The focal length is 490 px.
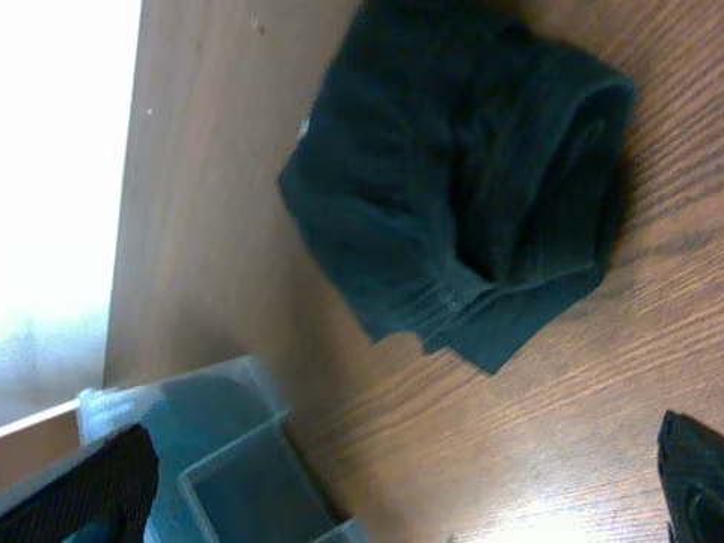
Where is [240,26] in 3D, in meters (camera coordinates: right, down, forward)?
(-0.081, -0.165, 0.331)

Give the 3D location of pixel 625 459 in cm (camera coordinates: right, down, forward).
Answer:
(10.9, 7.8, 19.5)

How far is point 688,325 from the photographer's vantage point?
0.538ft

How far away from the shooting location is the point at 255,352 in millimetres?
452

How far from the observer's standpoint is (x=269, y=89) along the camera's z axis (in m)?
0.324

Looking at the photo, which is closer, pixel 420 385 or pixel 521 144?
pixel 521 144

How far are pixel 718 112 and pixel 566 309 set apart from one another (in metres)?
0.085

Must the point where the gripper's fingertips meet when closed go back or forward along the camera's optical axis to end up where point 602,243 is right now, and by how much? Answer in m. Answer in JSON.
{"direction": "forward", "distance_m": 0.076}

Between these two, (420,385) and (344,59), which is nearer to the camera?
(344,59)

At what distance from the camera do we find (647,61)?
15.4 cm

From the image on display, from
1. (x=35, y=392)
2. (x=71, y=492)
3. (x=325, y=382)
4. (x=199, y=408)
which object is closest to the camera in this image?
(x=71, y=492)

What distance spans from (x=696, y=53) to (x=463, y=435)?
0.672 feet

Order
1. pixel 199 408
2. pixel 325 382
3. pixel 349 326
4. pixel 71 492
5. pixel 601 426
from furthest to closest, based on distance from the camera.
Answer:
1. pixel 199 408
2. pixel 325 382
3. pixel 349 326
4. pixel 601 426
5. pixel 71 492

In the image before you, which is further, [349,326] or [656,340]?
[349,326]

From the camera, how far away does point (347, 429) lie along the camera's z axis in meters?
0.361

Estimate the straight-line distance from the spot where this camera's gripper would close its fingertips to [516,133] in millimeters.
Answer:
117

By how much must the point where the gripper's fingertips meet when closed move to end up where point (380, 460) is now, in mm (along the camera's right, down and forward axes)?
(9, 96, 242)

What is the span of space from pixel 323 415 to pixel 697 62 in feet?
1.070

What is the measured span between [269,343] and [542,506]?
0.258 meters

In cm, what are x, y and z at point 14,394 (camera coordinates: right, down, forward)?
(-67.3, 23.9, 97.8)

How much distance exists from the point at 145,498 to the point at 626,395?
174mm

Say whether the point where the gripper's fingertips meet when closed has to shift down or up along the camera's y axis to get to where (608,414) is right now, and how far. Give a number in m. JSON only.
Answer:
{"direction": "down", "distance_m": 0.024}

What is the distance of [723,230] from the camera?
5.87 inches

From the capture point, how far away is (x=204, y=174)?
434 mm

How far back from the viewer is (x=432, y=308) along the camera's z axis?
21.6 cm

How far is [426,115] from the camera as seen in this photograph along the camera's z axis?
190 mm

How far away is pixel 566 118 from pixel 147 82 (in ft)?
1.473
